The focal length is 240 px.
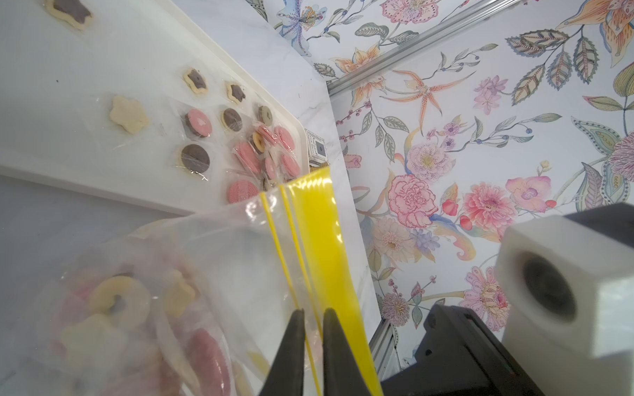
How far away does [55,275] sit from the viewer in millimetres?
155

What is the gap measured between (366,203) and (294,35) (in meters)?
0.497

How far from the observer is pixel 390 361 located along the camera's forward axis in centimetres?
65.8

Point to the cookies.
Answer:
(120, 301)

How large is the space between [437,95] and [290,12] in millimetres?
459

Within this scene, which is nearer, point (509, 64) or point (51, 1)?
point (51, 1)

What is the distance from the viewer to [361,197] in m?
0.786

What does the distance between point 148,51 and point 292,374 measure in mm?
309

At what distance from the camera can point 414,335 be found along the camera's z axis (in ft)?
2.304

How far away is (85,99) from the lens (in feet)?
0.609

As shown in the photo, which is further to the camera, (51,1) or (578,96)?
(578,96)

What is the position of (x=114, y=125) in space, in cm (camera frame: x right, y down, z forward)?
(-17.4, -5.9, 19.9)

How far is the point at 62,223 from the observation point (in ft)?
0.535

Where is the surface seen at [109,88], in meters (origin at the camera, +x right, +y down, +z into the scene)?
(-0.181, -0.089, 0.201)

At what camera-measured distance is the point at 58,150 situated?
0.165m

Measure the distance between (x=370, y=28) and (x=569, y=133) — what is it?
537mm

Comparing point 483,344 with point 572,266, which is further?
point 483,344

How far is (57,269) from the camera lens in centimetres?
15.6
